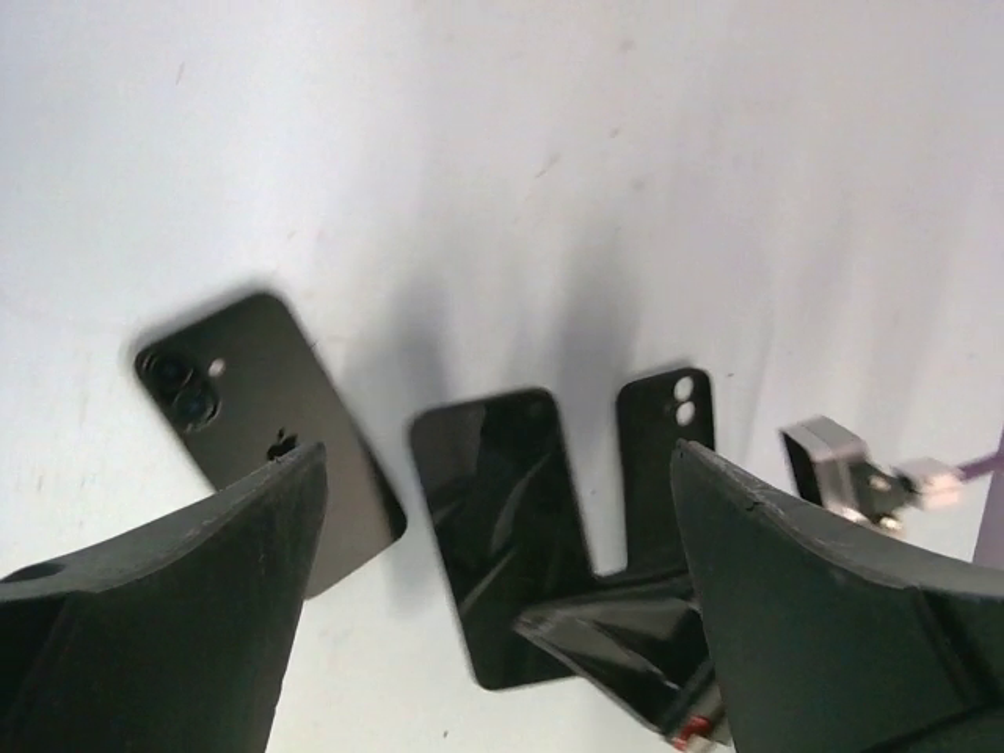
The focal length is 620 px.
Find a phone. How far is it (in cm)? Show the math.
Pixel: (239, 383)
Opposite edges: (211, 482), (339, 397)
Size in pixels = √((339 - 211)² + (482 - 397)²) = 154 px
Real size ≈ 6.7 cm
Depth = focal length × real size / size in pixels = 620 × 6.7 / 154 = 27.0 cm
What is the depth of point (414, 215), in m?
0.309
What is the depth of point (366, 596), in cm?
32.5
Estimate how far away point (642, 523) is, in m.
0.407
